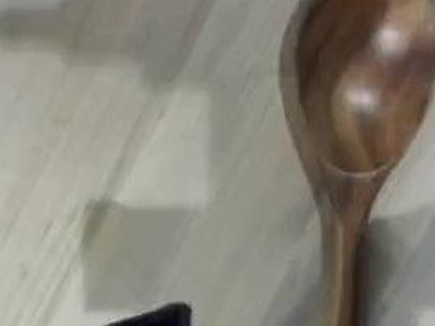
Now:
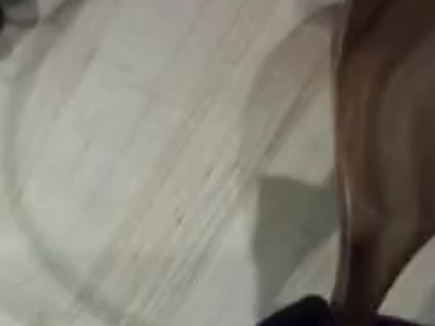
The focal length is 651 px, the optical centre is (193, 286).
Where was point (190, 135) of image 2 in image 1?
[28, 193]
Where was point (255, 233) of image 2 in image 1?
[99, 279]
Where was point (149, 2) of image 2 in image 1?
out of view
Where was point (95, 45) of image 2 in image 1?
out of view
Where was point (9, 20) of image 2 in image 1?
out of view
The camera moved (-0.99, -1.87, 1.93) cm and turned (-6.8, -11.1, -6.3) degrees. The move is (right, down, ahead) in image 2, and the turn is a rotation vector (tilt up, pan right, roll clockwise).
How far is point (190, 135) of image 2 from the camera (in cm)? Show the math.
Same point in image 1: (28, 193)
Lens distortion: small
With the camera's turn undone = (28, 193) rotated by (6.8, 11.1, 6.3) degrees = (170, 105)
Parallax in y = 105 - 135 = -30 px
Pixels from centre = 105 - 286 = -181 px
Depth = (focal length · move down - pixels from centre · move ahead) / parallax = (651 · (-1.87) - (-181) · 1.93) / (-30) = (-1217.37 - (-349.33)) / (-30) = -868.04 / (-30) = 28.9 cm
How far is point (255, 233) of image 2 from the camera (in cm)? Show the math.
Same point in image 1: (99, 279)
Lens distortion: small
With the camera's turn undone = (99, 279) rotated by (6.8, 11.1, 6.3) degrees = (231, 198)
Parallax in y = 198 - 233 = -35 px
Pixels from centre = 198 - 286 = -88 px
Depth = (focal length · move down - pixels from centre · move ahead) / parallax = (651 · (-1.87) - (-88) · 1.93) / (-35) = (-1217.37 - (-169.84)) / (-35) = -1047.53 / (-35) = 29.9 cm
